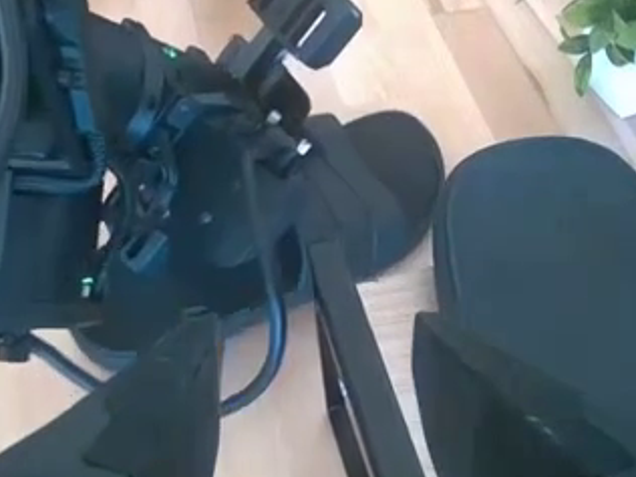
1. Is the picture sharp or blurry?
Somewhat blurry
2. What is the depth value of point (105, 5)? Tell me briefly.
From the lens, point (105, 5) is about 555mm away.
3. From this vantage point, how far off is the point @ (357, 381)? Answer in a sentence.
The estimated depth of the point @ (357, 381) from the camera is 191mm.
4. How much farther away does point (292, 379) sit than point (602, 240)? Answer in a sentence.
The depth gap between point (602, 240) and the farther point (292, 379) is 154mm.
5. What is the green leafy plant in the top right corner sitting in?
A white pot
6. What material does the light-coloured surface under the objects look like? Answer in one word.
Wood
